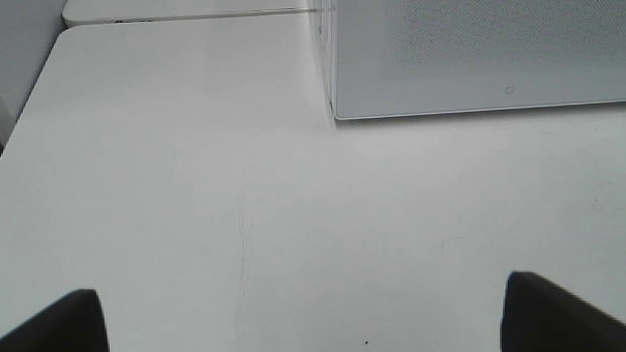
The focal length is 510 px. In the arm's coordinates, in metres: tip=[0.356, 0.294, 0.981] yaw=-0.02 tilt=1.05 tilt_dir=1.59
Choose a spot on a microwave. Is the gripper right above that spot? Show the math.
Microwave: pixel (416, 39)
Where the gripper would land: below the picture
Gap right in the picture ≈ 0.091 m
Gap up in the picture ≈ 0.345 m
Picture right, in the arm's axes = (cos(yaw), sin(yaw)) = (cos(-0.02), sin(-0.02)) = (1.000, -0.020)
Picture up, in the arm's axes = (-sin(yaw), cos(yaw)) = (0.020, 1.000)
Move = gap right · picture right + gap up · picture up = 0.091 · (1.000, -0.020) + 0.345 · (0.020, 1.000) = (0.098, 0.343) m
New position = tip + move = (0.356, 0.294) + (0.098, 0.343) = (0.454, 0.637) m
Distance to move = √(0.098² + 0.343²) = 0.357 m
Lined up (within 0.02 m)? 0.357 ≥ 0.02, so no
